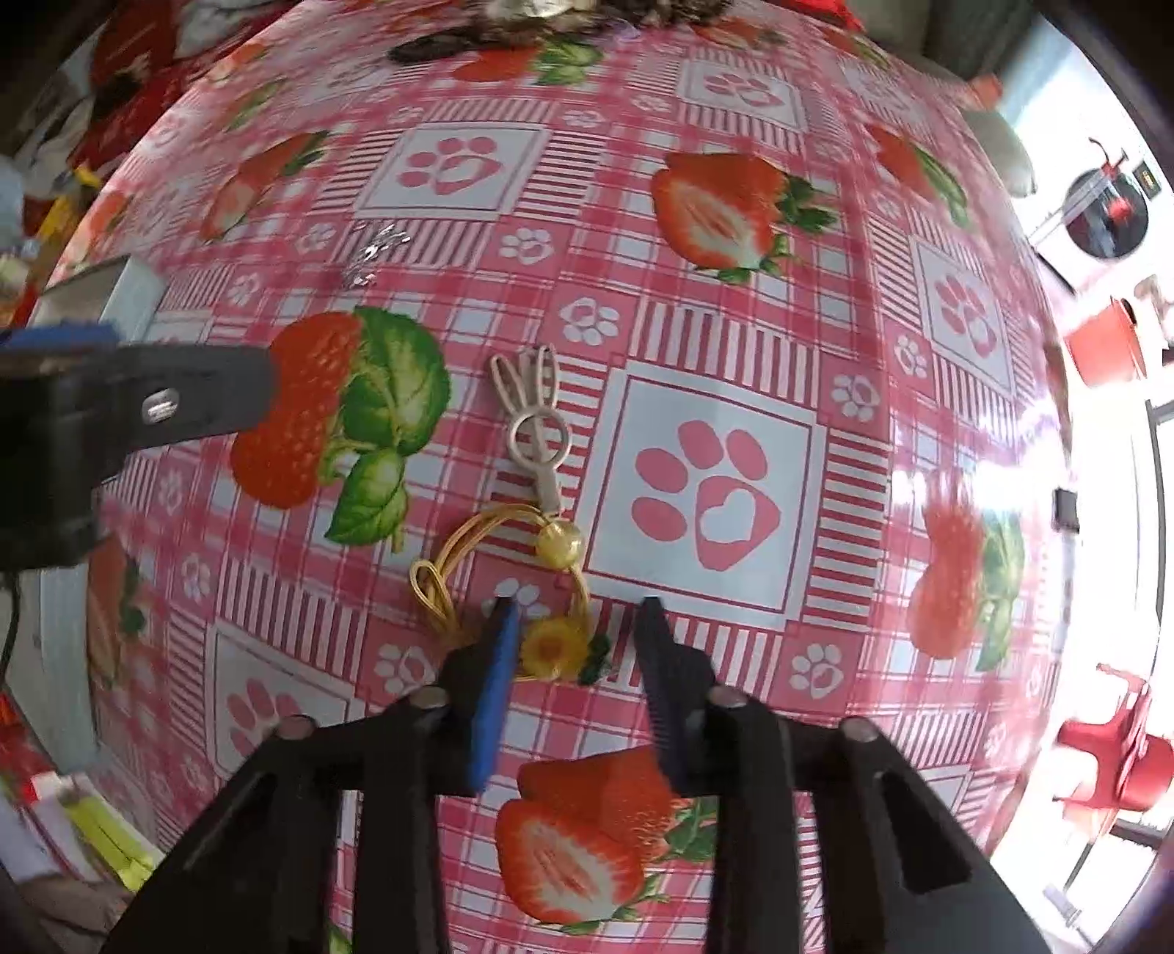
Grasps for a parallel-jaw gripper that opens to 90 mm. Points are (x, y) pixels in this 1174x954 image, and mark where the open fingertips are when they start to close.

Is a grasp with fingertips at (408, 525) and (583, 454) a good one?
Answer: No

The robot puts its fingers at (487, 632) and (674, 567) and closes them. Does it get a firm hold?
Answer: No

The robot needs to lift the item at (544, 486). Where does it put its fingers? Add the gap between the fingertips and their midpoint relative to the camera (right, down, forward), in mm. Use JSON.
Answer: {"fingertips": [[460, 553], [644, 487]], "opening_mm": 57, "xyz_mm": [-7, 6, 130]}

